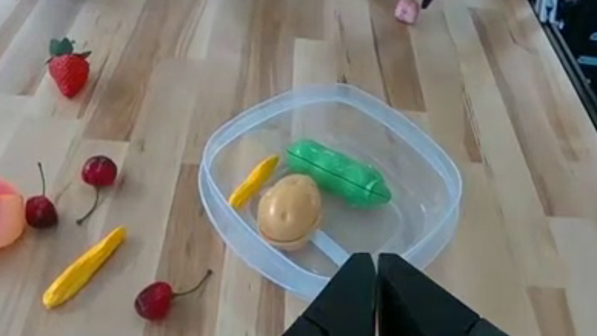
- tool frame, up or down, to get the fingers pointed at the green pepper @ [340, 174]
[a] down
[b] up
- a
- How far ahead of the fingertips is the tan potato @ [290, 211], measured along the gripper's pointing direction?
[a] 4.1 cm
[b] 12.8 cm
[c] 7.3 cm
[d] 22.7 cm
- d
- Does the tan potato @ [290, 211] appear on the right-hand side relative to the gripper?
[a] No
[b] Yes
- a
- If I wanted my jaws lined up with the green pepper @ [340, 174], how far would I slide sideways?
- 0.9 cm to the left
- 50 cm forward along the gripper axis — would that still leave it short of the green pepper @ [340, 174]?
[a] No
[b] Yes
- a
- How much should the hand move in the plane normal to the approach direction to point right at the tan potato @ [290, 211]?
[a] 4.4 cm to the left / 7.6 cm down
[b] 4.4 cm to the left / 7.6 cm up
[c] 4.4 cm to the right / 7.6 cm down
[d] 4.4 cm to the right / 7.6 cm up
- a
